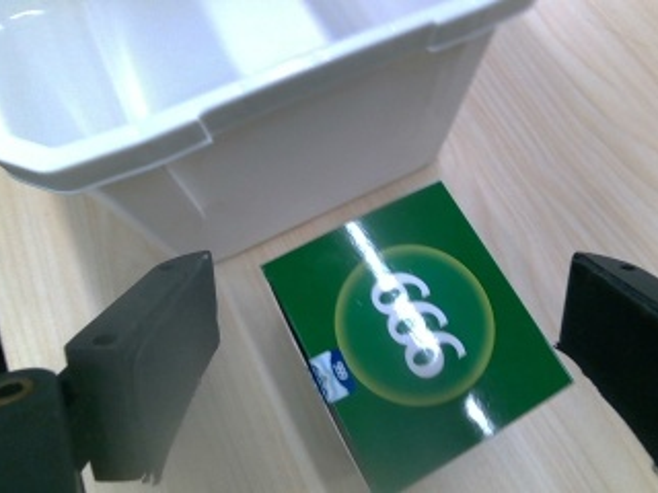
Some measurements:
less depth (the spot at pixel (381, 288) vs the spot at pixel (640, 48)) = The spot at pixel (381, 288)
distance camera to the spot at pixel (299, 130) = 15.2 centimetres
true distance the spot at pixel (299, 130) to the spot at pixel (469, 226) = 7.0 centimetres
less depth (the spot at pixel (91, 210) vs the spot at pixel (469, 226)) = The spot at pixel (469, 226)
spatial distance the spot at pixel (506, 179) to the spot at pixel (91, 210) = 23.0 centimetres
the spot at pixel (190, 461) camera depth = 20.6 centimetres
